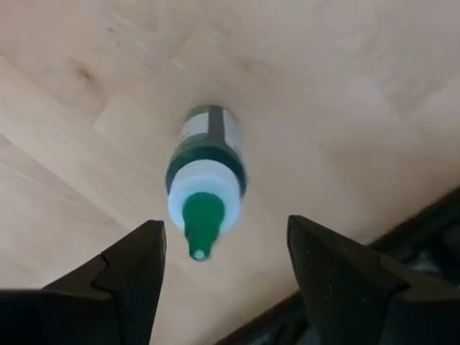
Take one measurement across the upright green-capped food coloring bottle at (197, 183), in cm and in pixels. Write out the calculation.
True size: about 3.7 cm
Opposite edges: (165, 183), (245, 183)
Apparent size = 245 - 165 = 80 px
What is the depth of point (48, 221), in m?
0.244
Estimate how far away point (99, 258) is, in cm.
7.2
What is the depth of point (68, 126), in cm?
20.8
